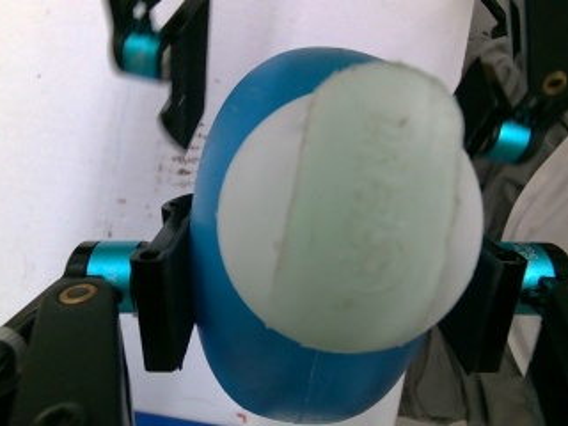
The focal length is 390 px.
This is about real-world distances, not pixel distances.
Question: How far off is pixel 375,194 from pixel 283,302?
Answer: roughly 24 mm

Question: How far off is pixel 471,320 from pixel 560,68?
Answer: roughly 72 mm

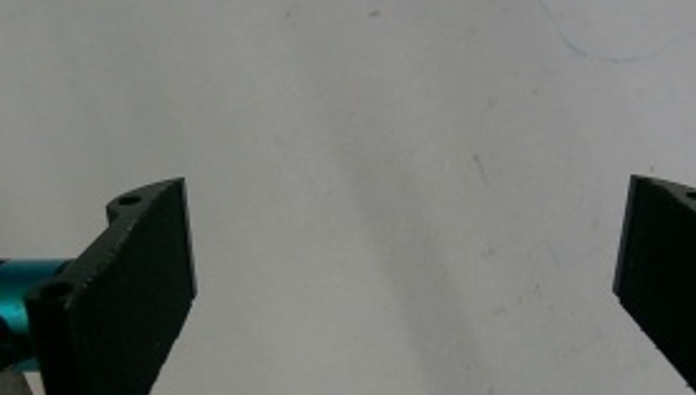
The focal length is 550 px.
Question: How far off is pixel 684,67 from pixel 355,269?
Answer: roughly 186 mm

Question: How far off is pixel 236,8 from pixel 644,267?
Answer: roughly 224 mm

